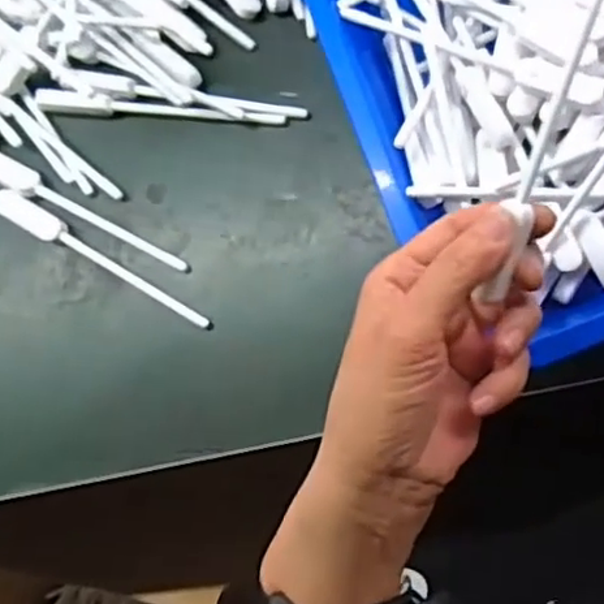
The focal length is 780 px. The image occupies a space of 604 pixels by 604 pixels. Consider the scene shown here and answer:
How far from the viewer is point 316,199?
0.444 meters

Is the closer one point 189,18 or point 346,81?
point 346,81

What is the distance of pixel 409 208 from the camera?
386mm

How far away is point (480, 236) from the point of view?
290 millimetres

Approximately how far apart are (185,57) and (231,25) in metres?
0.032

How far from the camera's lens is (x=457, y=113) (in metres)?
0.390

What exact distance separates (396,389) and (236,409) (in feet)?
0.590

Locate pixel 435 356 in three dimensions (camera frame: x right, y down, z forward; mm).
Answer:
(51, 20, 288)

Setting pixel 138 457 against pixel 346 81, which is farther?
pixel 138 457

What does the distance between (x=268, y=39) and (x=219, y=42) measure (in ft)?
0.092

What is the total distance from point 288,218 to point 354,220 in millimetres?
38

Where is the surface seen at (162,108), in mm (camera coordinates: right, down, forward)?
(-75, -110, 477)

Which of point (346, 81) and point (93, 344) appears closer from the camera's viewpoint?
point (346, 81)

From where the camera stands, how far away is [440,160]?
0.385m

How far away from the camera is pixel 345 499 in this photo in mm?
305

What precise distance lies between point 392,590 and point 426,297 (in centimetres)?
14.1

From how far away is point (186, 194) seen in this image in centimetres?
46.9

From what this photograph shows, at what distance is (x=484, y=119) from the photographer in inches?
15.33

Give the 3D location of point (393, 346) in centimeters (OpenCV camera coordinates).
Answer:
(3.5, 1.7, 28.6)

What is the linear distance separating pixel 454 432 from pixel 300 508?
70 mm

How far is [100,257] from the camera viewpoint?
0.472 metres
